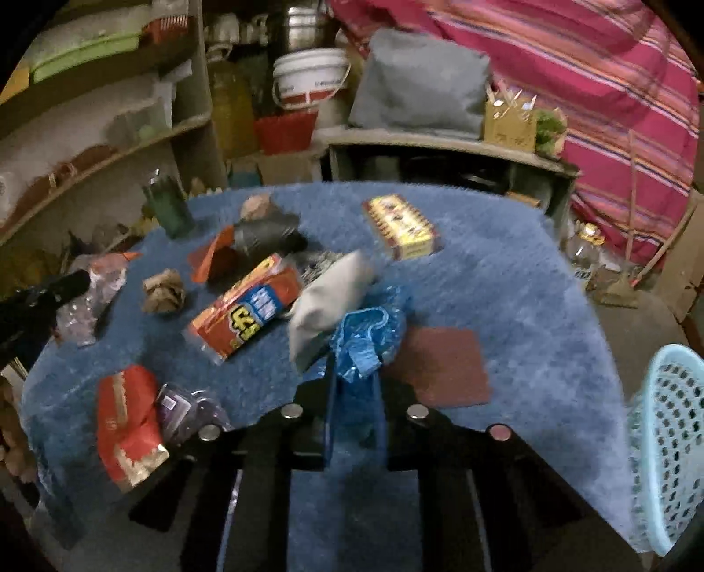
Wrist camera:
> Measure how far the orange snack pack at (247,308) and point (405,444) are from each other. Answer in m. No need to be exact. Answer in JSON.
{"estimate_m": 0.17}
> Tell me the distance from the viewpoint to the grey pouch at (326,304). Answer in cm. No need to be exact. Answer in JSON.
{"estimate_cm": 15}
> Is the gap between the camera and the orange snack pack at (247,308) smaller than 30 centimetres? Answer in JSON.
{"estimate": true}
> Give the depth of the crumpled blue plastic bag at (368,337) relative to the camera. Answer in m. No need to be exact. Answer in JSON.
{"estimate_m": 0.12}
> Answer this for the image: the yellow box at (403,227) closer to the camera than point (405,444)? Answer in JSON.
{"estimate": false}
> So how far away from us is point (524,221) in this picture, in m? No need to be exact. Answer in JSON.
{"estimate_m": 0.33}
